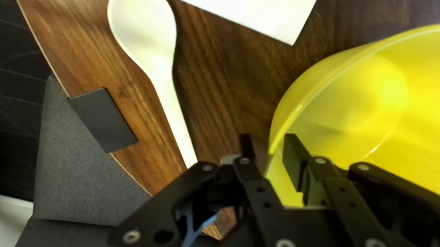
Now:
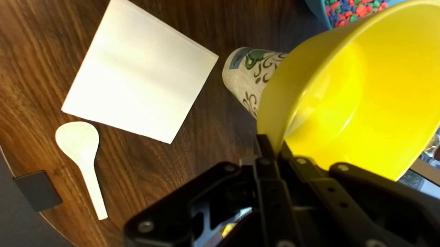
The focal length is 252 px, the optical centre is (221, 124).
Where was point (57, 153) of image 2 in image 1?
[119, 59]
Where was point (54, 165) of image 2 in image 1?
[117, 80]
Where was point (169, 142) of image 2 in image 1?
[291, 42]
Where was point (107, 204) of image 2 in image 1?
[198, 148]
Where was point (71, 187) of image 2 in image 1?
[146, 118]
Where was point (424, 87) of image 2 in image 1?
out of view
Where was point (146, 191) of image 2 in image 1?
[253, 133]
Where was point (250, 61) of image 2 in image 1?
out of view
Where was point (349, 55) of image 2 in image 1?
out of view
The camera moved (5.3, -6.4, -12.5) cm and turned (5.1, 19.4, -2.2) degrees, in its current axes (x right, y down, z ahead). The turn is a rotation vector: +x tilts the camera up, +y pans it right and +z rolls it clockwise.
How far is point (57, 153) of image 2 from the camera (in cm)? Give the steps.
Same point in image 1: (119, 59)
Lens distortion: small
Without the rotation = (119, 59) rotated by (-5.1, -19.4, 2.2) degrees = (6, 64)
Shift in y = 64 - 153 = -89 px
Pixels from centre = 64 - 124 = -60 px
Depth = (focal length × move down - pixels from centre × move ahead) / shift = (252 × (-6.4) - (-60) × (-12.5)) / (-89) = (-1612.8 - 750) / (-89) = -2362.8 / (-89) = 26.5 cm
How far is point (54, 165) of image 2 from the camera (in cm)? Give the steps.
Same point in image 1: (117, 80)
Lens distortion: small
Without the rotation = (117, 80) rotated by (-5.1, -19.4, 2.2) degrees = (0, 89)
Shift in y = 89 - 165 = -76 px
Pixels from centre = 89 - 124 = -35 px
Depth = (focal length × move down - pixels from centre × move ahead) / shift = (252 × (-6.4) - (-35) × (-12.5)) / (-76) = (-1612.8 - 437.5) / (-76) = -2050.3 / (-76) = 27.0 cm
